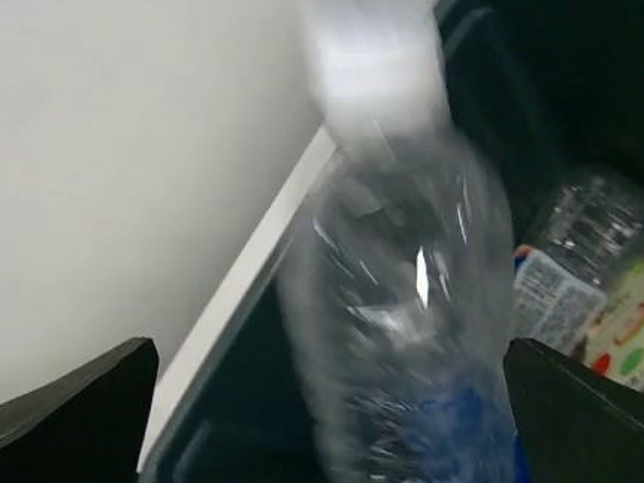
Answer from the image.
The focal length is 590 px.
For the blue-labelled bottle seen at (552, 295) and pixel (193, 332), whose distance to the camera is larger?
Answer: Pixel (193, 332).
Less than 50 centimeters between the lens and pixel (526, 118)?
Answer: Yes.
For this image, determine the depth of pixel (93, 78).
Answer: 75.1 centimeters.
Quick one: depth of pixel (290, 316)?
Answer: 30.0 centimeters.
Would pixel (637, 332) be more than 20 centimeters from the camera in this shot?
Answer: Yes.
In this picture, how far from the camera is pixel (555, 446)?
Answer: 11.1 centimeters.
